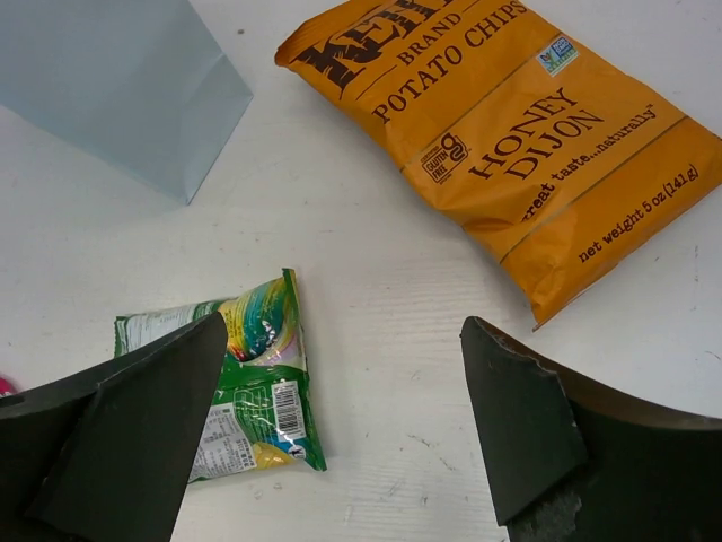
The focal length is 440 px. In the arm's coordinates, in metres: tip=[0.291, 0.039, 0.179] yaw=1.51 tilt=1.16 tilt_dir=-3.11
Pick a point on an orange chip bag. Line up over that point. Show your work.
Orange chip bag: at (557, 158)
Where the gripper would land: (402, 363)
Gap right in the image ≈ 0.101 m
Gap up in the image ≈ 0.112 m
Image right, in the arm's axes = (cos(yaw), sin(yaw)) = (cos(1.51), sin(1.51)) = (0.061, 0.998)
Image up, in the arm's axes = (-sin(yaw), cos(yaw)) = (-0.998, 0.061)
Move = gap right × image right + gap up × image up = 0.101 × (0.061, 0.998) + 0.112 × (-0.998, 0.061) = (-0.106, 0.108) m
Target = tip + move = (0.291, 0.039) + (-0.106, 0.108) = (0.185, 0.147) m
Distance to move = √((-0.106)² + 0.108²) = 0.151 m
Lined up to begin with (within 0.02 m)? 0.151 ≥ 0.02, so no
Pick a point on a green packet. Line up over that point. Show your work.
Green packet: at (260, 424)
Where the gripper would land: (402, 363)
Gap right in the image ≈ -0.088 m
Gap up in the image ≈ -0.040 m
Image right, in the arm's axes = (cos(yaw), sin(yaw)) = (cos(1.51), sin(1.51)) = (0.061, 0.998)
Image up, in the arm's axes = (-sin(yaw), cos(yaw)) = (-0.998, 0.061)
Move = gap right × image right + gap up × image up = -0.088 × (0.061, 0.998) + (-0.040) × (-0.998, 0.061) = (0.035, -0.090) m
Target = tip + move = (0.291, 0.039) + (0.035, -0.090) = (0.326, -0.051) m
Distance to move = √(0.035² + (-0.090)²) = 0.097 m
Lined up to begin with (within 0.02 m)? 0.097 ≥ 0.02, so no
